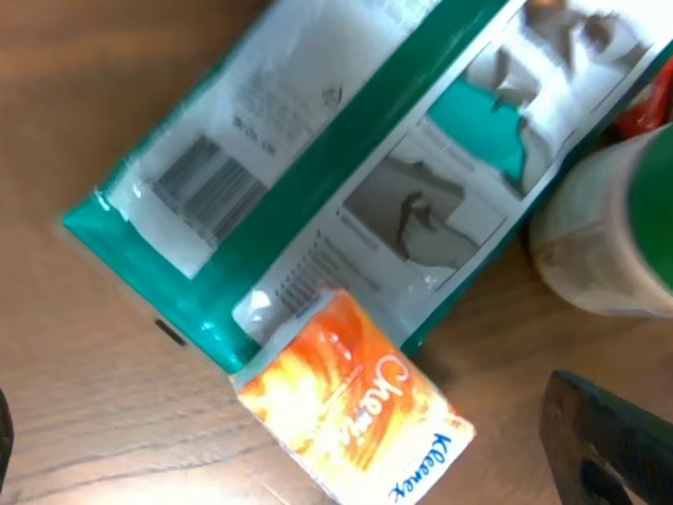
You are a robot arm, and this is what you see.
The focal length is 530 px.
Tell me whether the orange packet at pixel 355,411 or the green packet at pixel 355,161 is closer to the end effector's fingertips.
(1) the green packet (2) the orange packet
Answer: 2
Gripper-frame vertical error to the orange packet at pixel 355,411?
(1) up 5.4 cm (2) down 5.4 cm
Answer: 2
